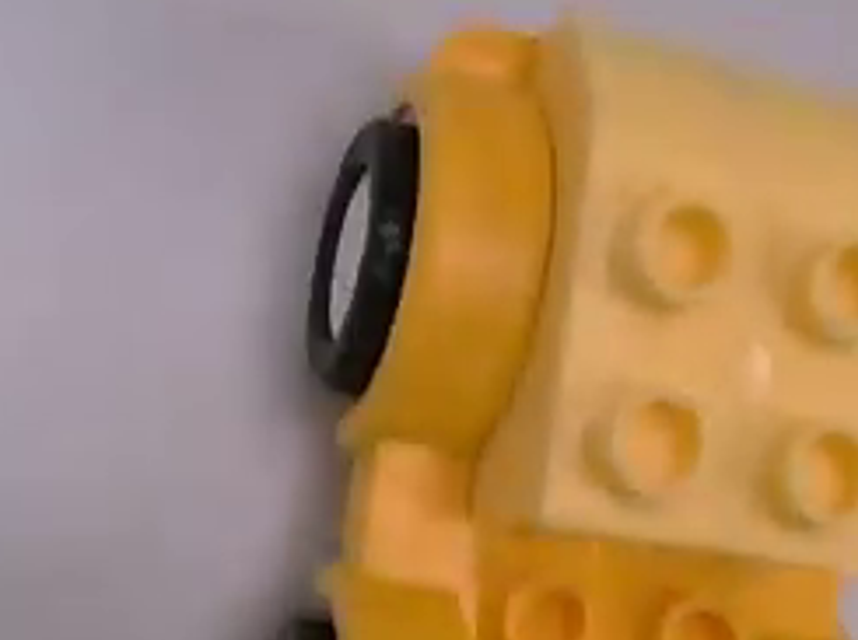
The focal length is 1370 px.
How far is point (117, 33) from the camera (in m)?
0.140
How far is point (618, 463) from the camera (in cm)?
11.6
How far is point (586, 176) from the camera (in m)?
0.116
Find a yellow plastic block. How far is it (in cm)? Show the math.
Pixel: (705, 393)
Edge pixels: (672, 544), (741, 74)
Size in the image = √((741 - 672)² + (544 - 74)²) = 475 px
True size ≈ 4.3 cm
Depth = focal length × true size / size in the image = 1370 × 4.3 / 475 = 12.4 cm
